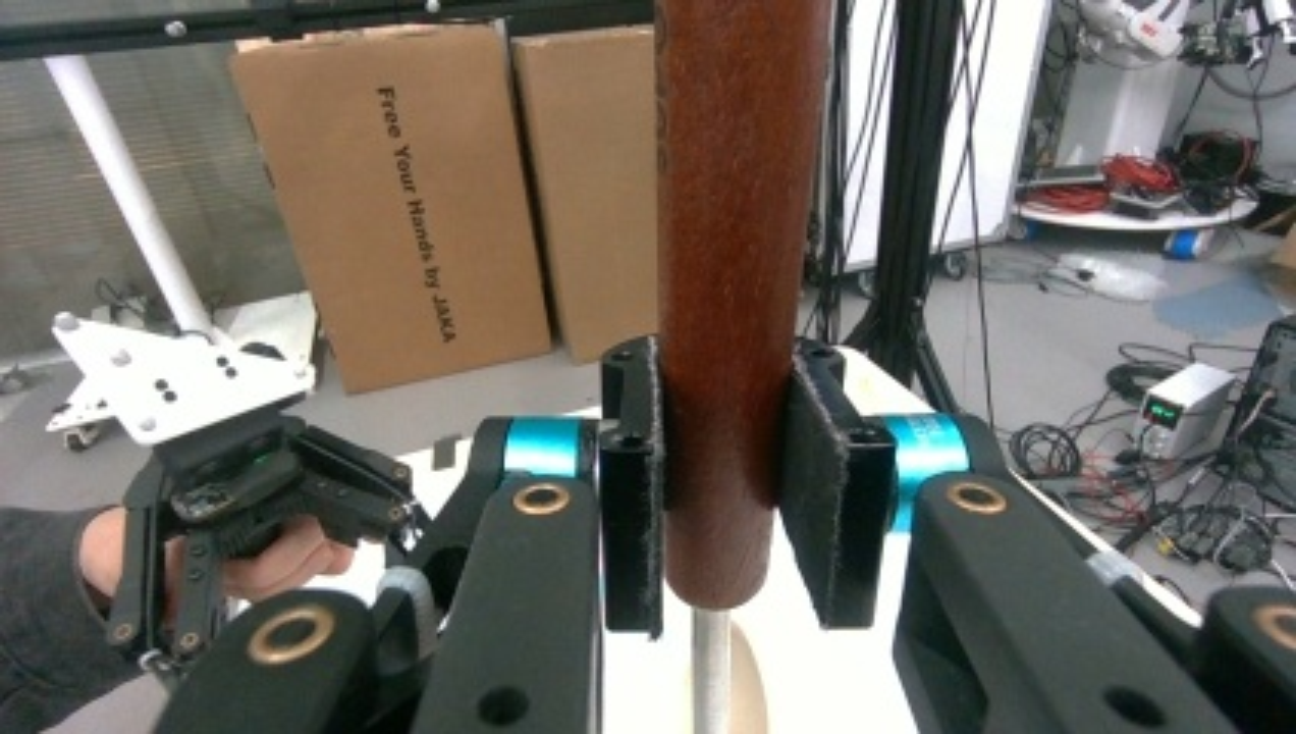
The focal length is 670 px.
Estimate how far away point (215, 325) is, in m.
2.276
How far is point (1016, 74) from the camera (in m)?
2.095
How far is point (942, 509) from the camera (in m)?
0.068
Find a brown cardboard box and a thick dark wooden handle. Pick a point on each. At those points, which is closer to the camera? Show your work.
Brown cardboard box: pixel (380, 108), depth: about 161.6 cm
Thick dark wooden handle: pixel (741, 47), depth: about 7.3 cm
Comparison: 7.3 < 161.6
Closer to the camera: thick dark wooden handle
